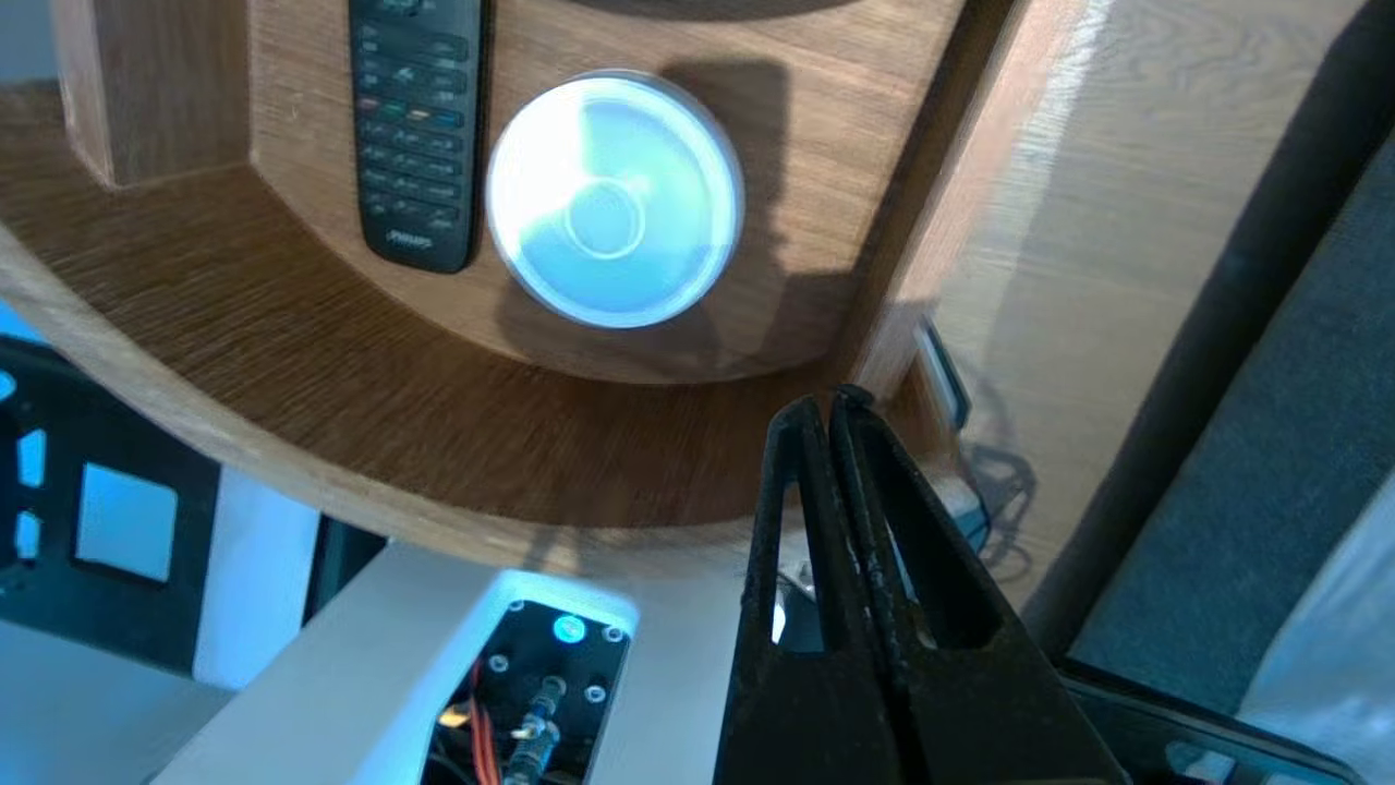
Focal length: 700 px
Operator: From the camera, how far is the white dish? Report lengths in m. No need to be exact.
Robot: 0.22 metres
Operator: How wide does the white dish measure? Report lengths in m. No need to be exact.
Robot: 0.08 metres
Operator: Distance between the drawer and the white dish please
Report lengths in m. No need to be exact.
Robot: 0.13 metres
